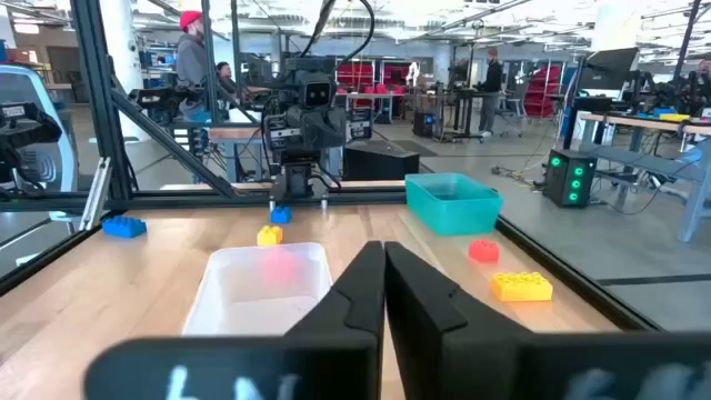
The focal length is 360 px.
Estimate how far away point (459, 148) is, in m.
4.686
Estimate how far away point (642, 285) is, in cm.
200.1
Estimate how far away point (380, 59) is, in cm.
475.0
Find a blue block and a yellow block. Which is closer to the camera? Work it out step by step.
Blue block: pixel (124, 227), depth ≈ 60.6 cm
Yellow block: pixel (524, 287), depth ≈ 44.7 cm
Compare the depths: 44.7 < 60.6
Answer: yellow block
